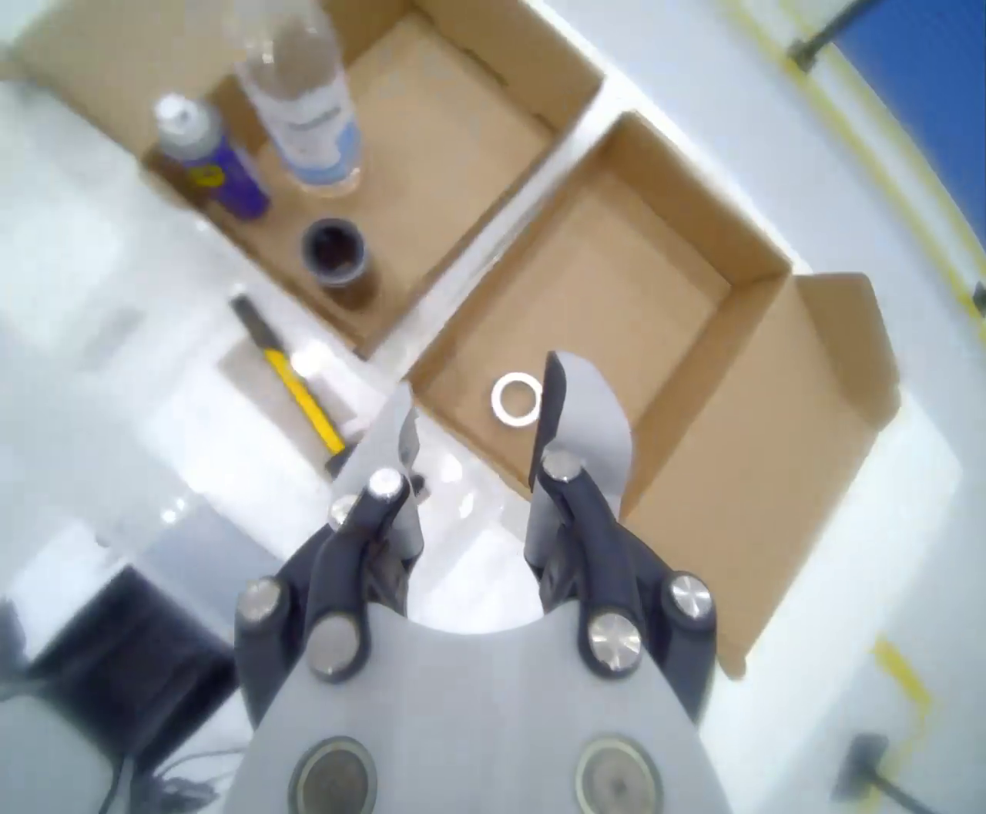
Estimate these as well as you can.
Query: If you measured straight from the cardboard box at (x=464, y=92) to the spray can at (x=189, y=126) with a ruler, what would you get? Give it in cm.
Result: Approx. 24.8 centimeters.
Query: What's the biggest dimension of the spray can at (x=189, y=126)? Give it in cm.
Result: Approx. 10.4 centimeters.
Query: Farther one, the spray can at (x=189, y=126) or the cardboard box at (x=464, y=92)?
Result: The cardboard box.
